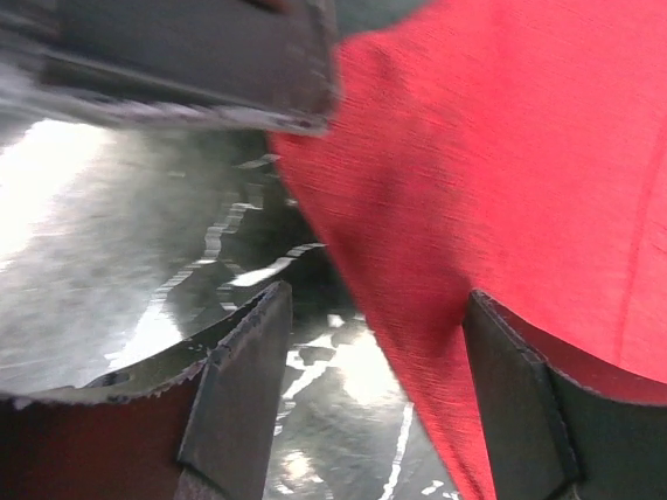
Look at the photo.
To line up with the red fabric at (535, 145), the gripper must shift right.
